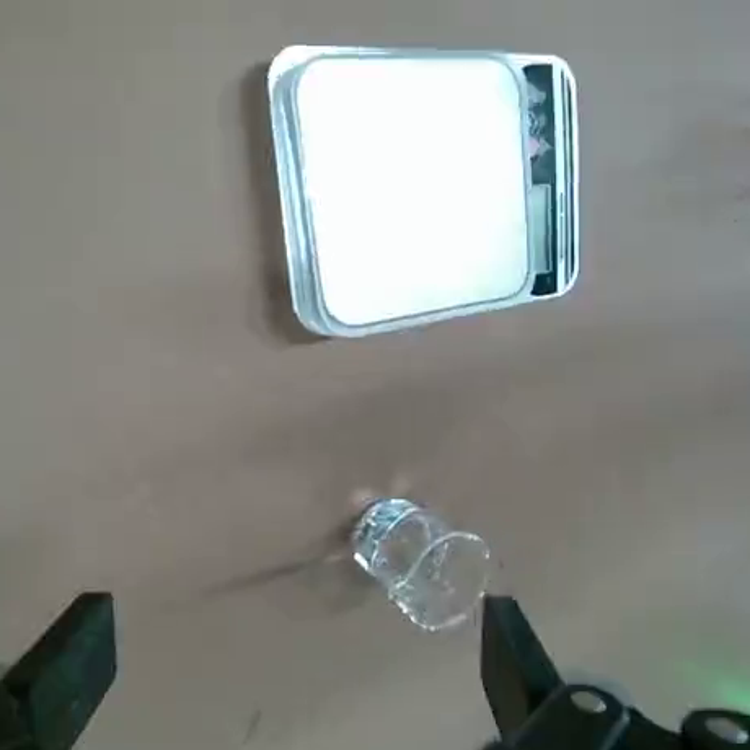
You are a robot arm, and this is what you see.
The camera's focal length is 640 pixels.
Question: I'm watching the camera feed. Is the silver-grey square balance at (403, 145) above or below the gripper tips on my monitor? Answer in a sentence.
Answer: The silver-grey square balance at (403, 145) appears above the gripper tips in the picture.

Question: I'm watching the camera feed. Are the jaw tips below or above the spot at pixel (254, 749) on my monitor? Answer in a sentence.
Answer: In the photo, the jaw tips are above the spot at pixel (254, 749).

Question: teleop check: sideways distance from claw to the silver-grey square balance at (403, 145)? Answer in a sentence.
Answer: I'd say 4.1 centimetres to the right.

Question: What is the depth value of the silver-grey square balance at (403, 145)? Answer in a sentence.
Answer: It's roughly 33.6 centimetres from the lens.

